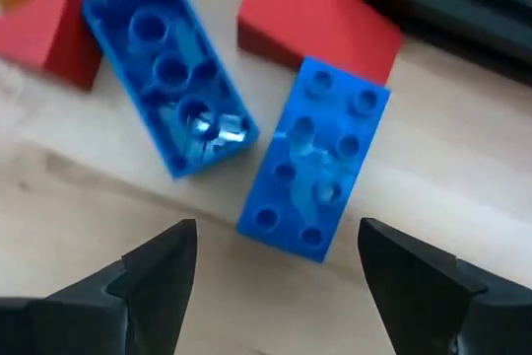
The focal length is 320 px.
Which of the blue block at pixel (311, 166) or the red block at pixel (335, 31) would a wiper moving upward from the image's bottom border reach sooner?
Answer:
the blue block
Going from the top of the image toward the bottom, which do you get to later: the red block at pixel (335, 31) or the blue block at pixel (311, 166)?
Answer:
the blue block
